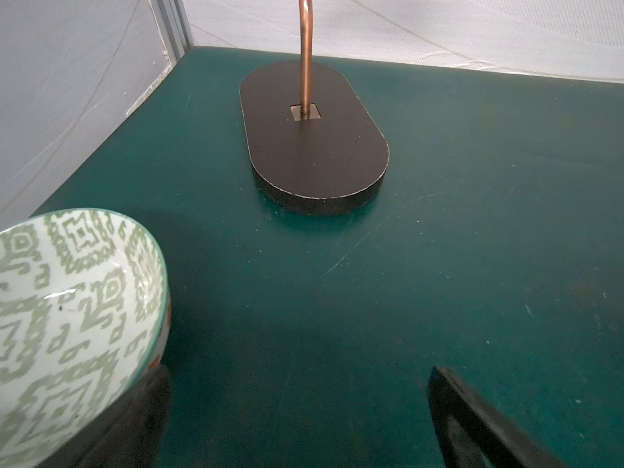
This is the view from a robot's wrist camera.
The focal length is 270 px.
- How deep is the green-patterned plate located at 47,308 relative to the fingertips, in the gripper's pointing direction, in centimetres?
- 5.5 centimetres along the approach axis.
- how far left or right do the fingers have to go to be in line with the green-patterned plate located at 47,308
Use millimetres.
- Looks like 143 millimetres to the left.
